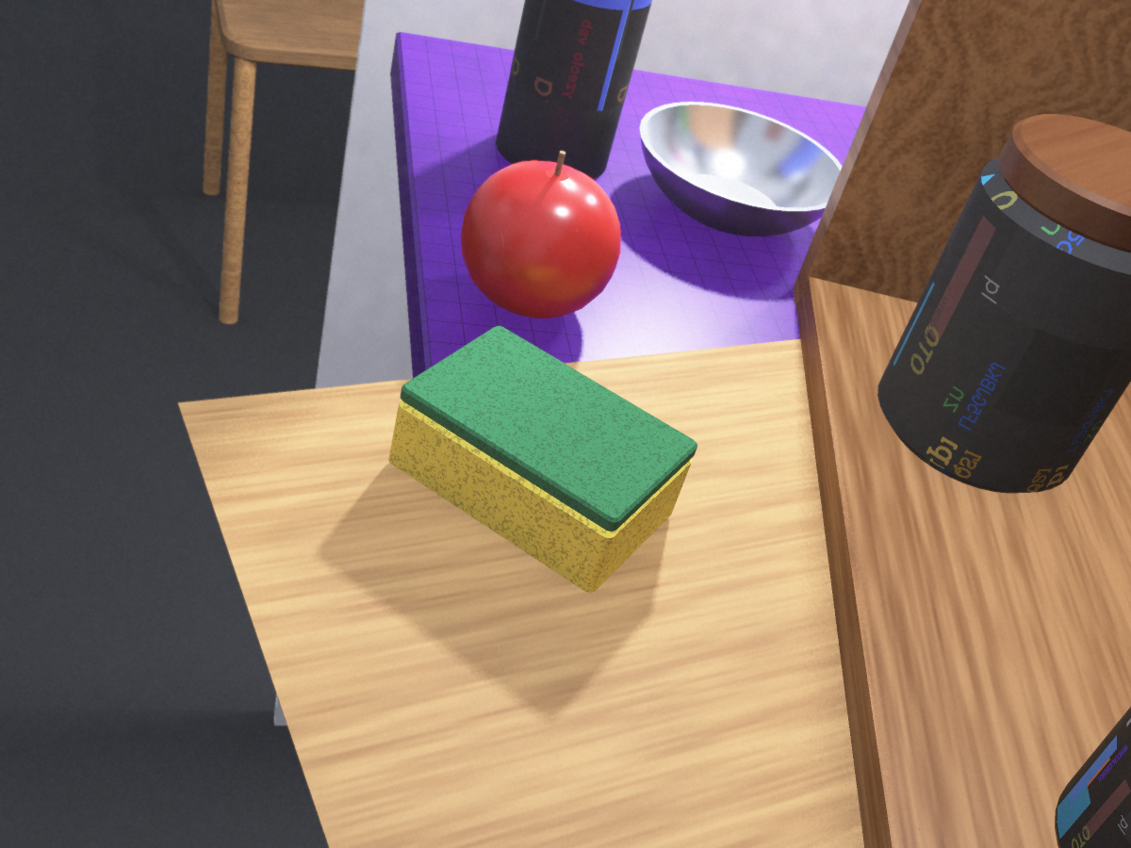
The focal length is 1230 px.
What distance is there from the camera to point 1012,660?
1.333ft

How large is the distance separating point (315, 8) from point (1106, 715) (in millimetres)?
1602

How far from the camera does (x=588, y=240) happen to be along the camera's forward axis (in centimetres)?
49.2

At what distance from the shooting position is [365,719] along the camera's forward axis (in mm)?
352

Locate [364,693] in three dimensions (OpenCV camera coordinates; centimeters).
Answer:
(-5.9, 7.9, 35.9)

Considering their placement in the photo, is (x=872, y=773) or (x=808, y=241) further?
(x=808, y=241)

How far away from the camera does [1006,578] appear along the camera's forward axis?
1.437 ft

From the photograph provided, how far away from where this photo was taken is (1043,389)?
0.44m

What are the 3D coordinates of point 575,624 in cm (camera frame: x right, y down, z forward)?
(0.3, 6.5, 39.9)

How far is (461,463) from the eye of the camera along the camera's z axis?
0.41 meters

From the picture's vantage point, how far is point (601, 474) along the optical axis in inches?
15.86

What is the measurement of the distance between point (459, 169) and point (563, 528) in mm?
273

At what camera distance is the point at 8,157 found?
2116 mm

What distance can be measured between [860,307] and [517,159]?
0.623ft

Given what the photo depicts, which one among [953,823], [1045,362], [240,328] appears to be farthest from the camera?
[240,328]

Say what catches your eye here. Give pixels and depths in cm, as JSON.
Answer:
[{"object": "bowl", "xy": [737, 168], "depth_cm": 66.9}]

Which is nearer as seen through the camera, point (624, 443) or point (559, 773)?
point (559, 773)

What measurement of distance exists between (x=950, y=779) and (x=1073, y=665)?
7.9 cm
